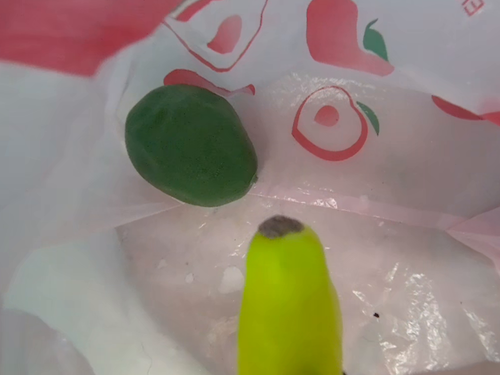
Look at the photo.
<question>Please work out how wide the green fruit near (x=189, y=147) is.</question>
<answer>Just about 0.080 m.</answer>
